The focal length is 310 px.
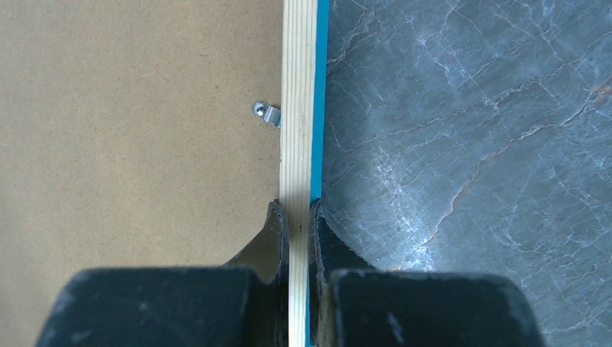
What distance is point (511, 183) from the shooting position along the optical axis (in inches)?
7.55

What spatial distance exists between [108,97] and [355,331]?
9.75 inches

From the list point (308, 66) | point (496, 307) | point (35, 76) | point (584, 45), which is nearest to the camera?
point (496, 307)

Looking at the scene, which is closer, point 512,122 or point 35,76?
point 512,122

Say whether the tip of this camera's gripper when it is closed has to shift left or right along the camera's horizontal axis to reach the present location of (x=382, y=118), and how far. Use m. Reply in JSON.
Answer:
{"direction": "right", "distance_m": 0.051}

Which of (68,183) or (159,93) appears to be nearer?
(159,93)

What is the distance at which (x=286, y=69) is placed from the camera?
5.37 inches

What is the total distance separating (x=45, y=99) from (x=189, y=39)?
122 millimetres

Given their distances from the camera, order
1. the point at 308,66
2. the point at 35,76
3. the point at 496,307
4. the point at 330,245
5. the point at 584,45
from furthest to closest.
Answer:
the point at 35,76, the point at 584,45, the point at 308,66, the point at 330,245, the point at 496,307

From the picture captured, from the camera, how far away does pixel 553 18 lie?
0.581 ft

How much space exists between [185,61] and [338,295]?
0.691 feet

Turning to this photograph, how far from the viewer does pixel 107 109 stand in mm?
221

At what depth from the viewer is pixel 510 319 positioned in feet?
0.101

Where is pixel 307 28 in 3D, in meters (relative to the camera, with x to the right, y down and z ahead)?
(0.001, -0.062, 0.132)

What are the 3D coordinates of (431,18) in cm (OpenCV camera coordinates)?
(7.6, -9.4, 18.6)

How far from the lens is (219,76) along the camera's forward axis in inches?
8.09

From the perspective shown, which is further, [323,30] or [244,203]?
[244,203]

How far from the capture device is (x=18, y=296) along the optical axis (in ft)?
0.837

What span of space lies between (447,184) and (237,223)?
0.143 metres

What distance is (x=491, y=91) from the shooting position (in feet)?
0.612

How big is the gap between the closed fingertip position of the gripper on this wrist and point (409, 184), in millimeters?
86

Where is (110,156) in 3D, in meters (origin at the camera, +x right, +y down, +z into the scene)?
(-0.142, -0.013, 0.227)

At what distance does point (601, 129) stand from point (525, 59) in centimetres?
6.0

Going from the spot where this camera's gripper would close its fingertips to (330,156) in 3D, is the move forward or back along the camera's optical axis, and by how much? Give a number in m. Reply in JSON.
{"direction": "forward", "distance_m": 0.056}

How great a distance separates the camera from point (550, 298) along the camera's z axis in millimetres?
197

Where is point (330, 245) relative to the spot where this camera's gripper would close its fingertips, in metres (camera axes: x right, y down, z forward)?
(0.009, 0.004, -0.057)
